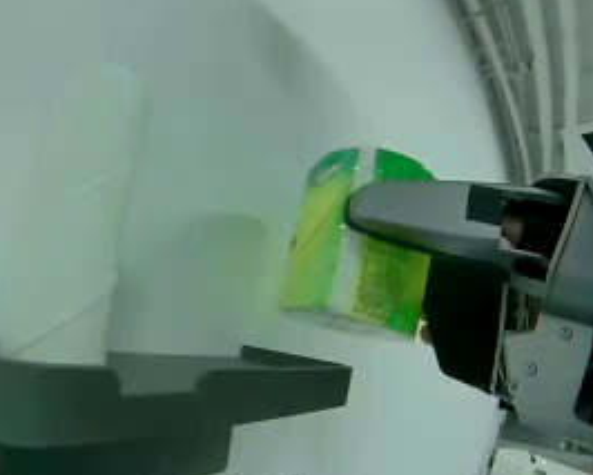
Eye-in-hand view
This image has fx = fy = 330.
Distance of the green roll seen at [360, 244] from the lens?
17 centimeters

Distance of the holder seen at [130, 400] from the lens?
7 centimeters

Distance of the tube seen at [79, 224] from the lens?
9 centimeters

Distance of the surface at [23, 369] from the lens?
6 centimeters

